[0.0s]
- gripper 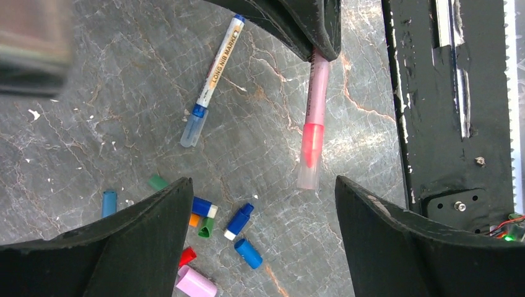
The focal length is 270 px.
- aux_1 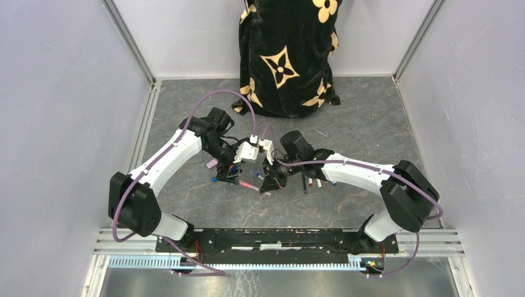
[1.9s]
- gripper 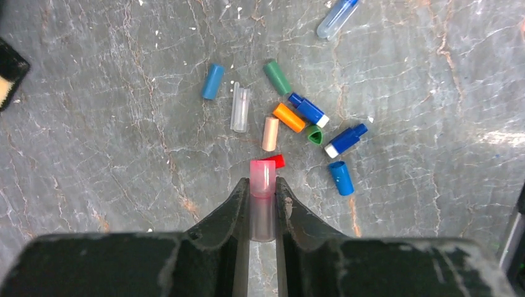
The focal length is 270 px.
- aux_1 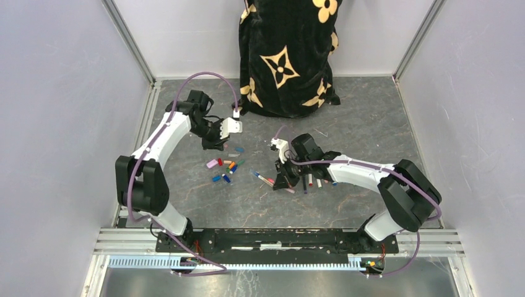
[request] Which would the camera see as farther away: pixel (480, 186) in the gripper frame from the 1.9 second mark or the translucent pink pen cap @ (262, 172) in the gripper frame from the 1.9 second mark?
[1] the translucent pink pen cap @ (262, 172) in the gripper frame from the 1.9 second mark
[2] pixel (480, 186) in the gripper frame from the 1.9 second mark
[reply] [2]
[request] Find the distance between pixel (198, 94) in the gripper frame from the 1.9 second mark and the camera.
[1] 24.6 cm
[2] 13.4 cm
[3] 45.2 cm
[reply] [1]
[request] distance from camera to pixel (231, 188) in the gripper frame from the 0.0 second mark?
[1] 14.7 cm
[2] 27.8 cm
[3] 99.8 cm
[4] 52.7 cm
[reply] [2]
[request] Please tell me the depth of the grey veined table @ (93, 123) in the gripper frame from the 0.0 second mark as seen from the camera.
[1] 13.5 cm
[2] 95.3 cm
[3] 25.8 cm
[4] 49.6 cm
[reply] [3]
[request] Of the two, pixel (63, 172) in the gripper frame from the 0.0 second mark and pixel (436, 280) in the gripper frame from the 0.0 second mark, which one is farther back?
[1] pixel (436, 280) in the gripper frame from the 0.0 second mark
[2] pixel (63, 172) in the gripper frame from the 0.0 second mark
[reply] [2]
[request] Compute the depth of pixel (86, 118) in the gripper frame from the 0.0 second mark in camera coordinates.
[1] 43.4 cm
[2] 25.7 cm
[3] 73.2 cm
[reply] [2]
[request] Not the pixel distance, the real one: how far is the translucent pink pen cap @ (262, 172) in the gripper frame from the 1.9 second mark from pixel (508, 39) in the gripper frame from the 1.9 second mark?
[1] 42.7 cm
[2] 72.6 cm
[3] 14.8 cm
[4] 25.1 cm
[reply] [4]
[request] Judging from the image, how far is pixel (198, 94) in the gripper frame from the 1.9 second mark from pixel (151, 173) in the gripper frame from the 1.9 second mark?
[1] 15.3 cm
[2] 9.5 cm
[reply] [2]
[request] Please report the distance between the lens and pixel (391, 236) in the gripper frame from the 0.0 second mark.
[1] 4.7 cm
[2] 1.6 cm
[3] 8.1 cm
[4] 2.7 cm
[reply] [3]
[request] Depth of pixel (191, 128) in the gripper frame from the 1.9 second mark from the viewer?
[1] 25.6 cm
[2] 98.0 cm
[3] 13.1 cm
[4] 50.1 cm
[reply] [1]
